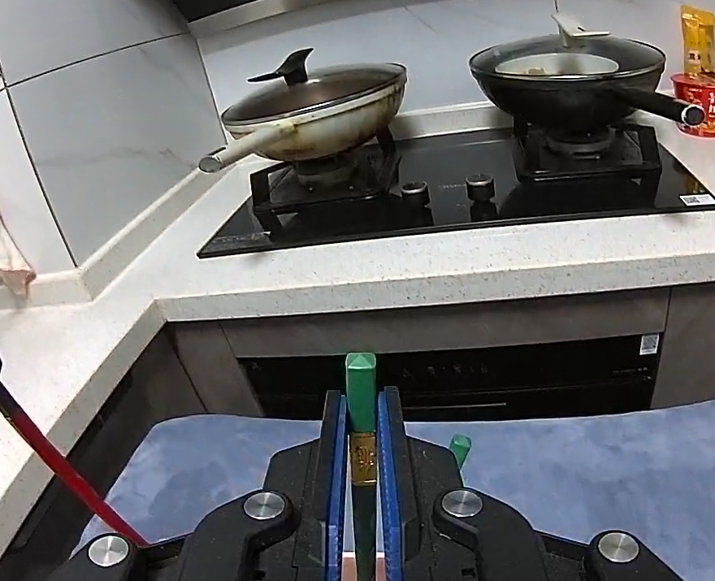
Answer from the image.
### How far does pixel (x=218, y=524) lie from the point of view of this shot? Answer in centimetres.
about 7.2 cm

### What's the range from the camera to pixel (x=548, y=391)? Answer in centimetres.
about 63.8 cm

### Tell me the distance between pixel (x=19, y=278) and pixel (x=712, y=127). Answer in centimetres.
about 126.6 cm

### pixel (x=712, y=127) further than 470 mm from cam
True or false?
true

